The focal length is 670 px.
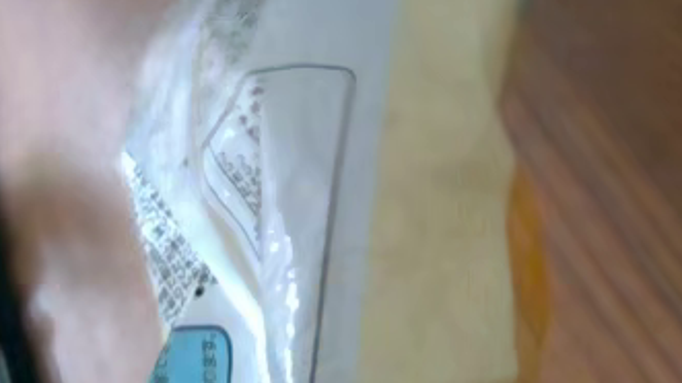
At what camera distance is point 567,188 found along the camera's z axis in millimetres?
234

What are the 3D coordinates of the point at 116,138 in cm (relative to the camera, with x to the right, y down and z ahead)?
(-13.7, -3.2, 40.2)

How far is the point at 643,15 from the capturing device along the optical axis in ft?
0.737

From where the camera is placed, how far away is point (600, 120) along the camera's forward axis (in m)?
0.230

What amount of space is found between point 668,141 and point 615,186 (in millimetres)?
21

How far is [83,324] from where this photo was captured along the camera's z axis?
1.320 feet

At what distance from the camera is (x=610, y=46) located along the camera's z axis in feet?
0.755

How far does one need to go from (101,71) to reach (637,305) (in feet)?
1.117

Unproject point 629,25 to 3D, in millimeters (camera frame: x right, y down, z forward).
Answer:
(97, -56, 227)

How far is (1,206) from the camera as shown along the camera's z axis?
1.582ft

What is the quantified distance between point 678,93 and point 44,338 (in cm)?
38.8

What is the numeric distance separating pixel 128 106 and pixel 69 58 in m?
0.086

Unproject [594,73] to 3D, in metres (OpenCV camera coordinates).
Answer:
(0.087, -0.041, 0.232)

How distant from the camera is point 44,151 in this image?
17.84 inches

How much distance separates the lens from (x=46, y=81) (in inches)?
18.18

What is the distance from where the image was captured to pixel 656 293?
0.698 ft

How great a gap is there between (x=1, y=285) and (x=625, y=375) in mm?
409
